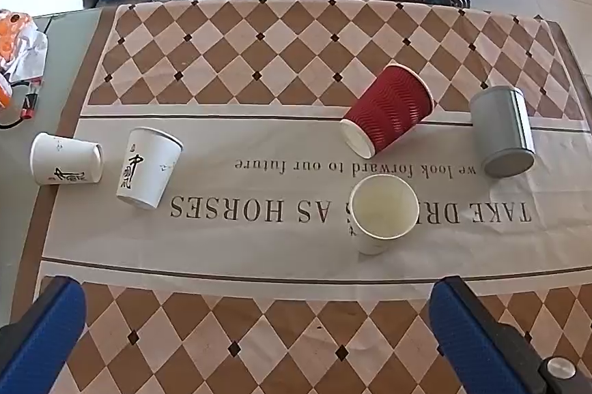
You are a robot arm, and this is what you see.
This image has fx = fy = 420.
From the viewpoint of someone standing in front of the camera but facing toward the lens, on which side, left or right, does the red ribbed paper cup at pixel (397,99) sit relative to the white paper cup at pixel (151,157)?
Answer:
left
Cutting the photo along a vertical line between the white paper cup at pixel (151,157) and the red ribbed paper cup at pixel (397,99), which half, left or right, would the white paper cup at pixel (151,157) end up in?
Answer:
left
